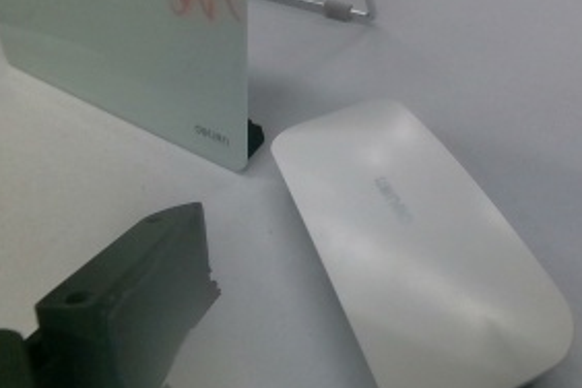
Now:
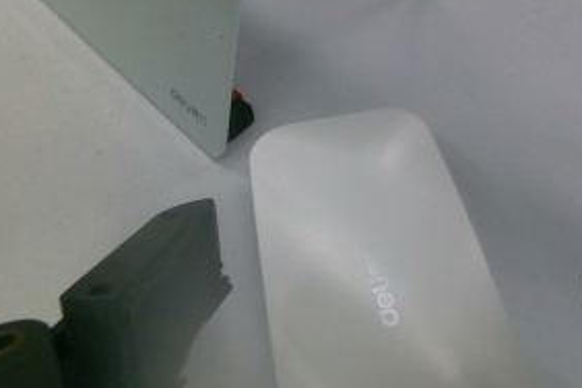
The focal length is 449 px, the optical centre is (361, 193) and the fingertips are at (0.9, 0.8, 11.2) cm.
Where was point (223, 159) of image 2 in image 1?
[246, 171]
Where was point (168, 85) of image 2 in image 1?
[191, 123]
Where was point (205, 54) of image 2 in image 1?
[223, 85]
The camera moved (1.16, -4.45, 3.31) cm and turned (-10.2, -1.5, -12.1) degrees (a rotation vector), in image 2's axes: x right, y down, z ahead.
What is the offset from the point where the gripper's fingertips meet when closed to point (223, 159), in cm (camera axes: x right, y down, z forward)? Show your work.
Match in image 1: (246, 171)
Lens distortion: small
Corrected for the turn = (246, 171) rotated by (10.2, 1.5, 12.1) degrees = (271, 67)
Parallax in y = 67 - 159 = -92 px
Pixels from centre = 67 - 193 = -126 px
Depth = (focal length * move down - pixels from centre * move ahead) / parallax = (449 * (-4.45) - (-126) * 3.31) / (-92) = (-1998.05 - (-417.06)) / (-92) = -1580.99 / (-92) = 17.2 cm
Right of the camera = (x - centre x) * depth / focal length = (223 - 361) * 17.2 / 449 = -5.3 cm
Down from the camera = (y - centre y) * depth / focal length = (159 - 193) * 17.2 / 449 = -1.3 cm
Offset = (right, down, depth) - fingertips = (-5.3, -1.3, 17.2) - (0.9, 0.8, 11.2) = (-6.2, -2.1, 6.0) cm
Between the fingers? no
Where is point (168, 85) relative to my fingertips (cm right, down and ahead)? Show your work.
Match in image 1: (191, 123)
Lens distortion: small
Corrected for the turn = (191, 123) rotated by (10.2, 1.5, 12.1) degrees = (224, 4)
Parallax in y = 4 - 85 = -81 px
Pixels from centre = 4 - 193 = -189 px
Depth = (focal length * move down - pixels from centre * move ahead) / parallax = (449 * (-4.45) - (-189) * 3.31) / (-81) = (-1998.05 - (-625.59)) / (-81) = -1372.46 / (-81) = 16.9 cm
Right of the camera = (x - centre x) * depth / focal length = (168 - 361) * 16.9 / 449 = -7.3 cm
Down from the camera = (y - centre y) * depth / focal length = (85 - 193) * 16.9 / 449 = -4.1 cm
Offset = (right, down, depth) - fingertips = (-7.3, -4.1, 16.9) - (0.9, 0.8, 11.2) = (-8.2, -4.9, 5.7) cm
Between the fingers? no
